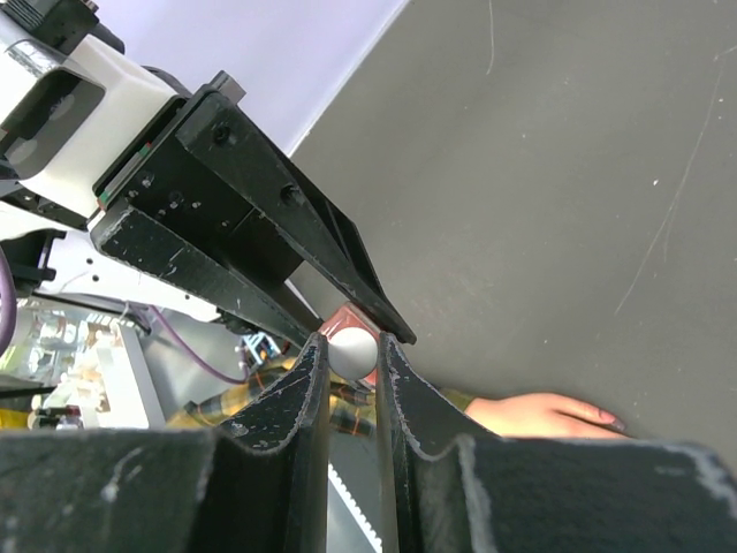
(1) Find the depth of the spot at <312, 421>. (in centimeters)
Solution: 8.0 cm
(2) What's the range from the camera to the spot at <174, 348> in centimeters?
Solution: 85.1 cm
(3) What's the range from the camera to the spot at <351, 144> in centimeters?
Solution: 75.3 cm
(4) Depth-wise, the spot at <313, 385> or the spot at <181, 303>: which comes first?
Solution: the spot at <313, 385>
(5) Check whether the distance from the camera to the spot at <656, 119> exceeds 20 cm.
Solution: yes
